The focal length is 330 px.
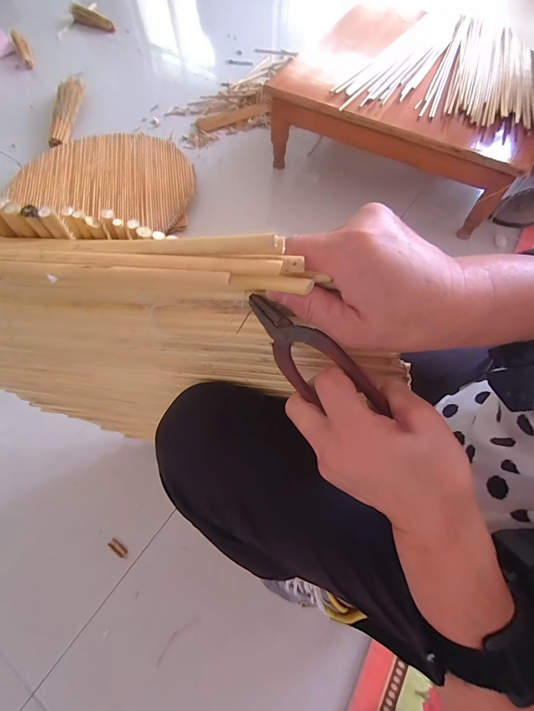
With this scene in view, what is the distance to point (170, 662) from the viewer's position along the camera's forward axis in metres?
0.53

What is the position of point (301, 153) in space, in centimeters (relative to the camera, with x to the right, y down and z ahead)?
(11.5, -66.9, 107.3)

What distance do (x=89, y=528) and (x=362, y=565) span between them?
53.8 cm

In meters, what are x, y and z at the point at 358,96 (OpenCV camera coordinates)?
(0.227, -0.647, 0.810)

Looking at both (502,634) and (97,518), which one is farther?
(97,518)

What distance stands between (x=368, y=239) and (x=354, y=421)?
99mm

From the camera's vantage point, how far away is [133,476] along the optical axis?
2.098ft

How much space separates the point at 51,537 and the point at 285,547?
0.55m

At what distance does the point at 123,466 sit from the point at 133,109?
1.68m

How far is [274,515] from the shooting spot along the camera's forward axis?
29.5 cm

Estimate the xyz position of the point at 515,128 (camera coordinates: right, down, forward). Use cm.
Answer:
(57.8, -52.9, 75.6)

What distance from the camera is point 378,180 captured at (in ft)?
3.48

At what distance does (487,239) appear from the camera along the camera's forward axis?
90.2 centimetres

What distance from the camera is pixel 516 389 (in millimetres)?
215

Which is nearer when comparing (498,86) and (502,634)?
(502,634)

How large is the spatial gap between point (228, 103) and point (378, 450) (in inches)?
55.98

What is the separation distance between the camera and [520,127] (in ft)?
2.47

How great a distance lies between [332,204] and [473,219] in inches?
17.10

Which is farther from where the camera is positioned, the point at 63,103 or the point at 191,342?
the point at 63,103

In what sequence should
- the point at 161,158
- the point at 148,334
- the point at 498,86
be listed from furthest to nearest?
the point at 161,158
the point at 498,86
the point at 148,334

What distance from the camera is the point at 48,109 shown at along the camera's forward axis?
129.9cm

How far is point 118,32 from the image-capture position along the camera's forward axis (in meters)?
1.41

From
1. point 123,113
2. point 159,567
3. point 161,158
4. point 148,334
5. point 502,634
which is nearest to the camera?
point 502,634
